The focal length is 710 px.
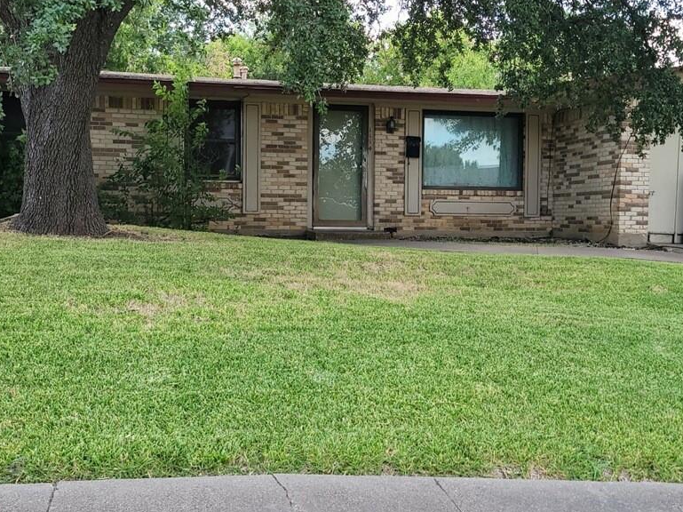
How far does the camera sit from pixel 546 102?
1092cm

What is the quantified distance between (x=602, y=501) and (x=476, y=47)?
8333 millimetres

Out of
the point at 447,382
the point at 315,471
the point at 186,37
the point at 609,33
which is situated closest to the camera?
the point at 315,471

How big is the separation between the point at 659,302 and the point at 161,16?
5478mm

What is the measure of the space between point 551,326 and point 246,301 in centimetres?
254

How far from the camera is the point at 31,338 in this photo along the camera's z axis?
4.77 m

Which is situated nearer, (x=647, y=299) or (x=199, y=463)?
(x=199, y=463)

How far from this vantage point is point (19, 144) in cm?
1161

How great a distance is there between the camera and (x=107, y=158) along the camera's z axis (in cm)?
1289

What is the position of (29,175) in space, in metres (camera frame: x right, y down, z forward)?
(-3.78, -0.98, 8.80)

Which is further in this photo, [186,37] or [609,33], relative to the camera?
[609,33]

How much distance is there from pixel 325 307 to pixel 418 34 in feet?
21.5

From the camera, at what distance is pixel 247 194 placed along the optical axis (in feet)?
44.0

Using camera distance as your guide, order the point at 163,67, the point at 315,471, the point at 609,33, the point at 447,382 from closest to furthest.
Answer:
1. the point at 315,471
2. the point at 447,382
3. the point at 609,33
4. the point at 163,67

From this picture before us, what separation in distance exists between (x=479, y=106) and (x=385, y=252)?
19.7 feet

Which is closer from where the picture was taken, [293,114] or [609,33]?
[609,33]

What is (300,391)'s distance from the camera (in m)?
4.17

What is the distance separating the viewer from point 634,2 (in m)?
9.21

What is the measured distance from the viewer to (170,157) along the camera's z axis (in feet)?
37.2

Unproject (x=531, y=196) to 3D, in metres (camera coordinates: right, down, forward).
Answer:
(3.79, -1.18, 13.97)

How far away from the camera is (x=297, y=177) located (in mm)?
13507

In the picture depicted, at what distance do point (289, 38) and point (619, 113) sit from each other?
5.09 metres

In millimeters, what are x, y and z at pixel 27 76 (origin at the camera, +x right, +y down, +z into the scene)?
(-2589, -1485, 5946)
